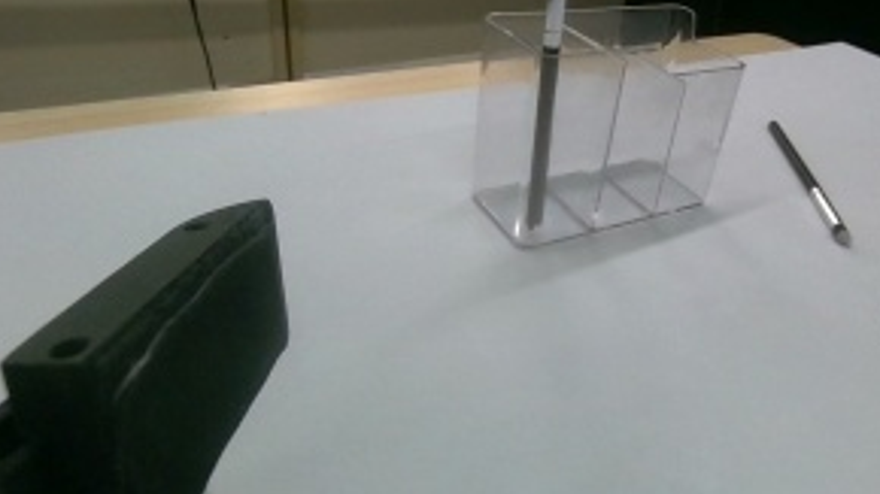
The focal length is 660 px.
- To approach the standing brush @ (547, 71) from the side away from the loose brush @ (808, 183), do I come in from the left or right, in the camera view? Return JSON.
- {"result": "left"}
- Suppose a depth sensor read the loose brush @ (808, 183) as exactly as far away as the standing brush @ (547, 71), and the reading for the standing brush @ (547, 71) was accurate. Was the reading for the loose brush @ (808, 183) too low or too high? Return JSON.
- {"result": "too low"}
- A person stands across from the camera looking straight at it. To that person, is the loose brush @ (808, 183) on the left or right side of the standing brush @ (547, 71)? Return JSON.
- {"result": "left"}
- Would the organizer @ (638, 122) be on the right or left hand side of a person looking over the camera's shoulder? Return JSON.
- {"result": "right"}
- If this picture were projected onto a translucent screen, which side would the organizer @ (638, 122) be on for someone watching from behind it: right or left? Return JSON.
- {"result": "left"}
